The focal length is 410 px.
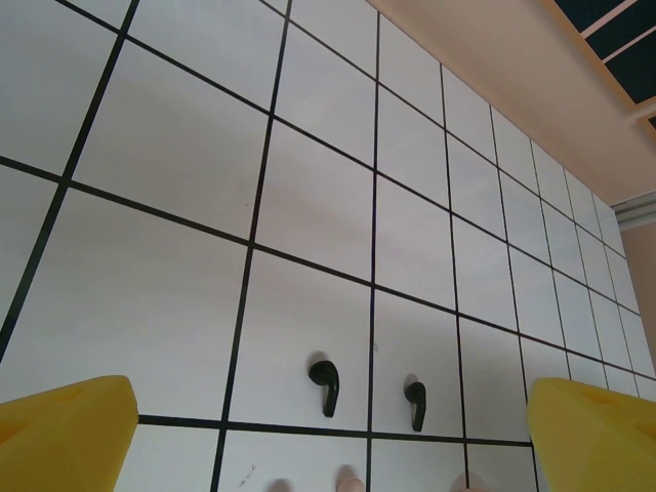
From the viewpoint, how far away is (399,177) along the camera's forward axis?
35.6 centimetres

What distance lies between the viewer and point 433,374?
1.014 feet

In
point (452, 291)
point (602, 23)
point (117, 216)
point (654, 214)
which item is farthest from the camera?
point (654, 214)

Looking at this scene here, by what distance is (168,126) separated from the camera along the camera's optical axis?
23.3 cm

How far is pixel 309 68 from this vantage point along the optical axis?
1.062 feet

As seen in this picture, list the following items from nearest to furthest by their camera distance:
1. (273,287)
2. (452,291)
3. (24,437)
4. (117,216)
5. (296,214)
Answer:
(24,437) < (117,216) < (273,287) < (296,214) < (452,291)

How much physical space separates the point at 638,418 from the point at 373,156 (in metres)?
0.292

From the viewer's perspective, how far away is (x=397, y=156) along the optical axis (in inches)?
14.28

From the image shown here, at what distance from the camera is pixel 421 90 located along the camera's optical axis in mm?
424

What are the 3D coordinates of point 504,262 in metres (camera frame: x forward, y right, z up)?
(0.427, 0.189, -0.015)

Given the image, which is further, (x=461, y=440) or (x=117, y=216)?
(x=461, y=440)

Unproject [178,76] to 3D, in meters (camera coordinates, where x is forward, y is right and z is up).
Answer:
(0.247, -0.090, 0.105)

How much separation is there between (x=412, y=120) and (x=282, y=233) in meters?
0.210

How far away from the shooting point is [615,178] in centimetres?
69.4

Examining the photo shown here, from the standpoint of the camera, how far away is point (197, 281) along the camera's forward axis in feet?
0.712

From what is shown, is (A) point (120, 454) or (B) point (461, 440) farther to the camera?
(B) point (461, 440)

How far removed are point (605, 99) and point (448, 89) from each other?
25.2 centimetres

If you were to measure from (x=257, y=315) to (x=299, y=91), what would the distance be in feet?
0.578

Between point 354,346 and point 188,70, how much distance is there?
207 mm

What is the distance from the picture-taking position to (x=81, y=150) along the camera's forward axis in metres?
0.200

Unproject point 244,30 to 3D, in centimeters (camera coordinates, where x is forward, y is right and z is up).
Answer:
(29.2, -5.9, 15.8)

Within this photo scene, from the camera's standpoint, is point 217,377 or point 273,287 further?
point 273,287

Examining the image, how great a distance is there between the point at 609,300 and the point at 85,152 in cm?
67.0
